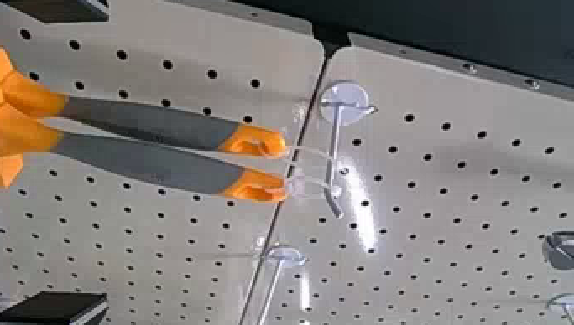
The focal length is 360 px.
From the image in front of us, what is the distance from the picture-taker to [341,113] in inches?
9.93

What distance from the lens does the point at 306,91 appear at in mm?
247

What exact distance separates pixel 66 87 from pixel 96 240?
164mm

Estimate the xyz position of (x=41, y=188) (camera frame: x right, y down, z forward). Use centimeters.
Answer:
(-20.8, 2.2, 30.4)

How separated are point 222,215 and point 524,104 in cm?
25.0

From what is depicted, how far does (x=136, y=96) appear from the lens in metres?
0.248

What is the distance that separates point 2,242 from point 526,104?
1.537ft

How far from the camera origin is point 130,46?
22.7cm

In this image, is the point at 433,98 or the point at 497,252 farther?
the point at 497,252

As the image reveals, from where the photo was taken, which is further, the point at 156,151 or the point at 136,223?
the point at 136,223

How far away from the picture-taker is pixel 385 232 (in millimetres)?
334

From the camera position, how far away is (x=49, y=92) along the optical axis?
17.6 cm

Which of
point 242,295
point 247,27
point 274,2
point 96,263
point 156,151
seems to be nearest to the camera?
point 156,151

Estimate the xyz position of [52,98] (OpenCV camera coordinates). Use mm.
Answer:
(-114, -31, 174)

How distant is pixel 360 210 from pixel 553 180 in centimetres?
15.8

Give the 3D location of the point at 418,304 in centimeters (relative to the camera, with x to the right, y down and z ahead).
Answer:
(14.8, 15.9, 40.8)

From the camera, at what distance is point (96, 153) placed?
17.2 centimetres

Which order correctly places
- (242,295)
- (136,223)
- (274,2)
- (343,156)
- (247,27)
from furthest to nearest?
(242,295) > (136,223) > (343,156) > (274,2) > (247,27)

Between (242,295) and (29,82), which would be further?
(242,295)

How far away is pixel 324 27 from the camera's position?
25.0cm

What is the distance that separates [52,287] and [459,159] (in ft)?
1.416

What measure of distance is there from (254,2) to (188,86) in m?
0.072

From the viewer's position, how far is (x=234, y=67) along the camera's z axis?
9.31 inches
